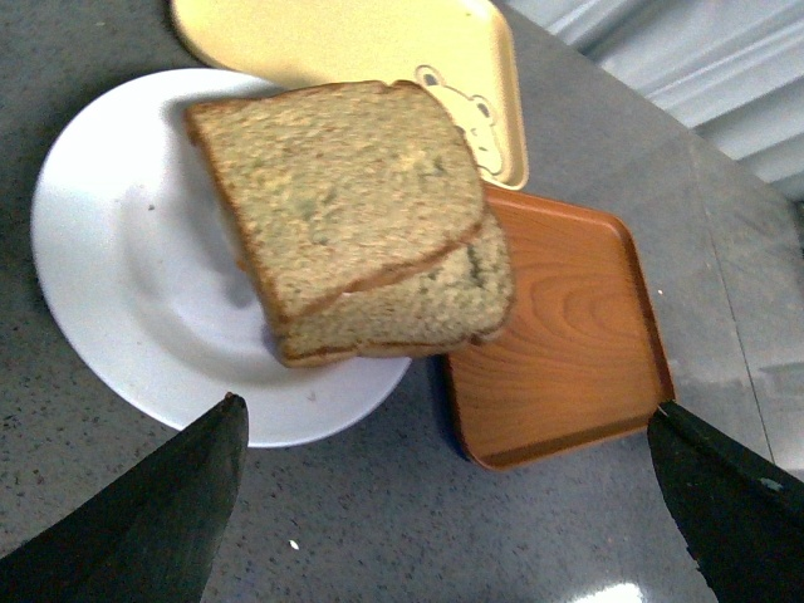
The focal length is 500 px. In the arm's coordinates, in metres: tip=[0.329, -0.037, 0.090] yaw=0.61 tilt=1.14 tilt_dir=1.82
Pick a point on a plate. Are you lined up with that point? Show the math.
Plate: pixel (126, 275)
Spot straight below the gripper: (178, 495)
Gap right in the picture ~ -0.048 m
Gap up in the picture ~ 0.085 m
Picture right, in the arm's axes = (cos(yaw), sin(yaw)) = (cos(0.61), sin(0.61)) = (0.820, 0.573)
Picture up, in the arm's axes = (-sin(yaw), cos(yaw)) = (-0.573, 0.820)
Move = gap right * picture right + gap up * picture up = -0.048 * (0.820, 0.573) + 0.085 * (-0.573, 0.820) = (-0.088, 0.042) m
Goal = tip + move = (0.329, -0.037) + (-0.088, 0.042) = (0.241, 0.005) m
Length of the move = sqrt((-0.088)**2 + 0.042**2) = 0.098 m
Lined up (within 0.02 m)? 0.098 >= 0.02, so no
